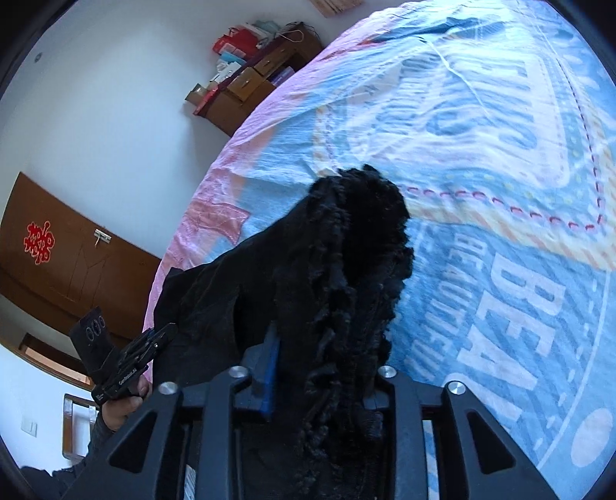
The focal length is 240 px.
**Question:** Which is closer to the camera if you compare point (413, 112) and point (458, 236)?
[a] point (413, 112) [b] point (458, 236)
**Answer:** b

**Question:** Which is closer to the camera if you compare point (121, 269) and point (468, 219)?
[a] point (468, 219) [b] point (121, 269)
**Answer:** a

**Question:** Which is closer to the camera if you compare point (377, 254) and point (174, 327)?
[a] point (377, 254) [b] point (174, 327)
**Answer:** a

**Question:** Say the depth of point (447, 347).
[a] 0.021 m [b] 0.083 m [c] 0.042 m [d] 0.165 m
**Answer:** b

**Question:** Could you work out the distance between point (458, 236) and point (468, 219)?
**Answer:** 0.011 m

